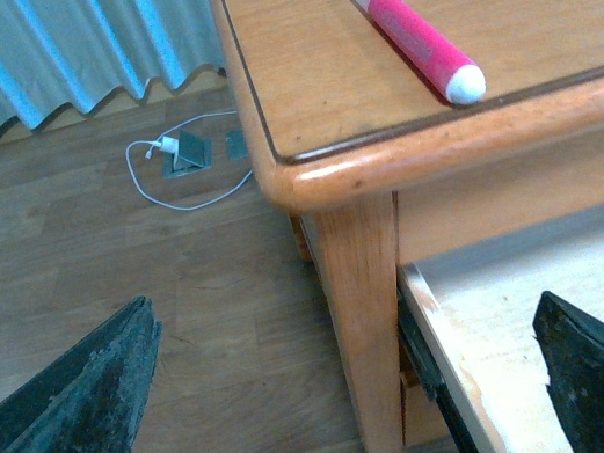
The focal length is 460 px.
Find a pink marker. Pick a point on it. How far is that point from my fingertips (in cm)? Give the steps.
Where the fingertips would meet: pixel (341, 307), depth ≈ 10.2 cm
Pink marker: pixel (419, 36), depth ≈ 19.7 cm
Ahead = object depth − fingertip depth = 19.7 − 10.2 = 9.5 cm
Right of the fingertips ≈ 4.3 cm
Down from the fingertips ≈ -9.8 cm
Total distance = √(ahead² + right² + down²) = √(9.5² + 4.3² + (-9.8)²) = 14.3 cm
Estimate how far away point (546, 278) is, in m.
0.335
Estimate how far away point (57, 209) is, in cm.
102.2
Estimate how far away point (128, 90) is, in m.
1.227
